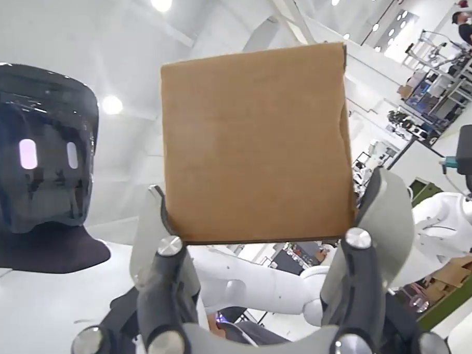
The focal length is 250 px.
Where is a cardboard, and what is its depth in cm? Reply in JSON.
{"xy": [258, 162], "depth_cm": 10.3}
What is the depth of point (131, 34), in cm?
341.4
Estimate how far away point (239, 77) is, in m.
0.10
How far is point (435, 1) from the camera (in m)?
5.45
